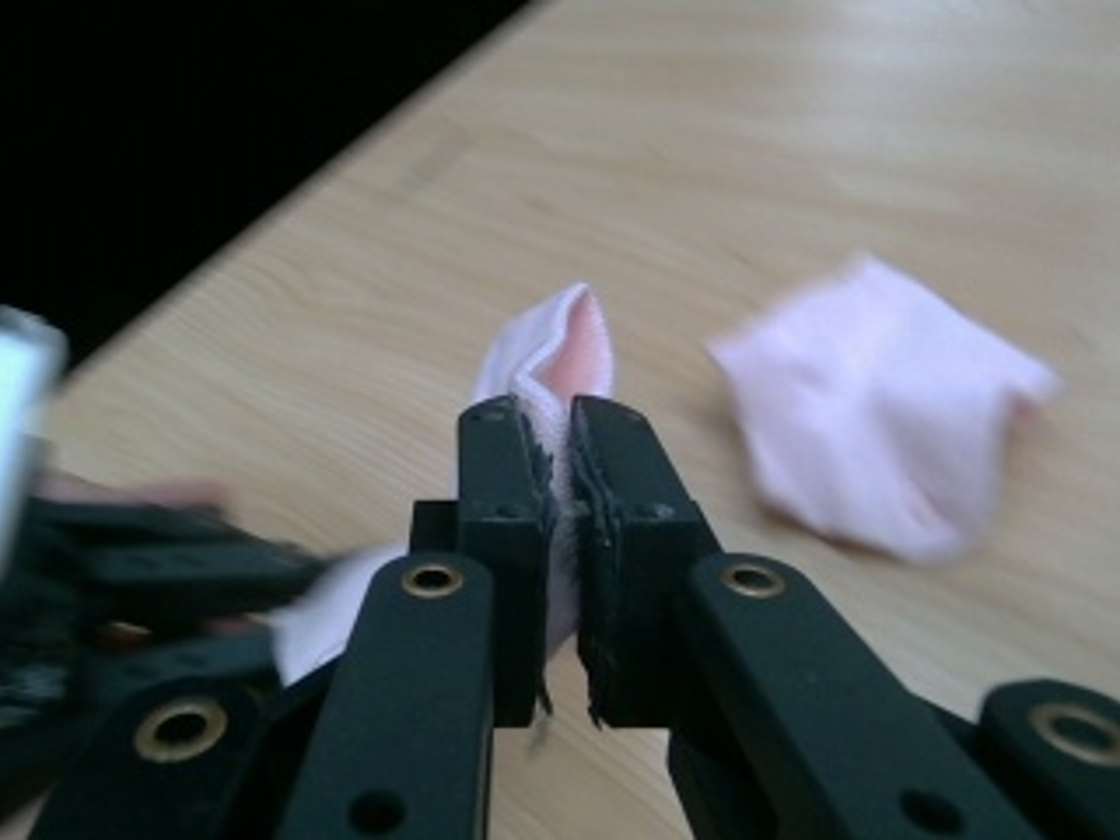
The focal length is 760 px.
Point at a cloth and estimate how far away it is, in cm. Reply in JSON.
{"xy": [887, 390], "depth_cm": 24.6}
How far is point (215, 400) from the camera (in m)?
0.38
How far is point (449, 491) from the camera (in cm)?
29.9
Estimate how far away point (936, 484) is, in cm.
22.7
